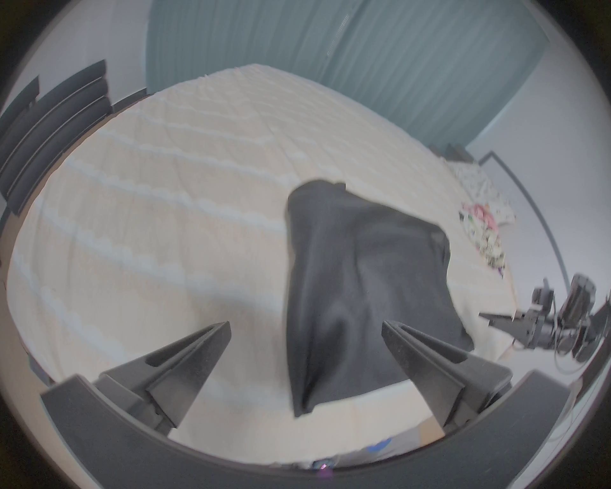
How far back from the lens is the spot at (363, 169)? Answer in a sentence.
The estimated depth of the spot at (363, 169) from the camera is 32.1 cm.
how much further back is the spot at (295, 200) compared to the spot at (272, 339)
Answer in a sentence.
The spot at (295, 200) is farther from the camera than the spot at (272, 339) by 4.9 cm.
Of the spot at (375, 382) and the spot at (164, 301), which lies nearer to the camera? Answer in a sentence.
From the camera's viewpoint, the closer of the spot at (375, 382) and the spot at (164, 301) is the spot at (164, 301).
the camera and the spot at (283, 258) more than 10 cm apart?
yes
